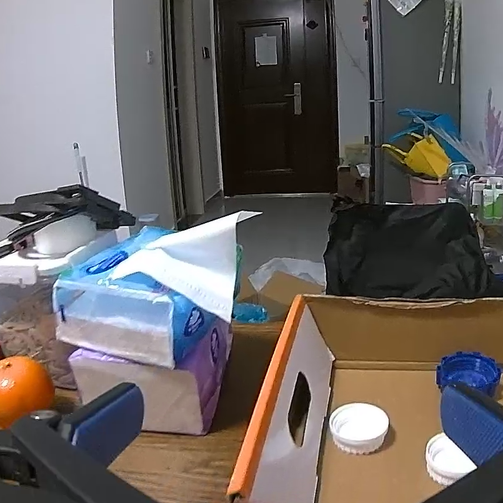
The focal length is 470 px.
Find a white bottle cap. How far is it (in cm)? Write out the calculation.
Location: (359, 428)
Edges: (329, 428), (388, 428)
Size in the image = 388 − 329 = 59 px
True size ≈ 4.0 cm
Distance = focal length × true size ÷ size in the image = 470 × 4.0 ÷ 59 = 31.9 cm
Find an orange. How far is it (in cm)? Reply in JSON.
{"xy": [19, 385], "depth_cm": 30.5}
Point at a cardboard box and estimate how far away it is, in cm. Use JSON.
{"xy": [342, 349], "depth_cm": 39.8}
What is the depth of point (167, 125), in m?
3.215
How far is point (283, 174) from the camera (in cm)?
457.6
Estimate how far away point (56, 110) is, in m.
2.313
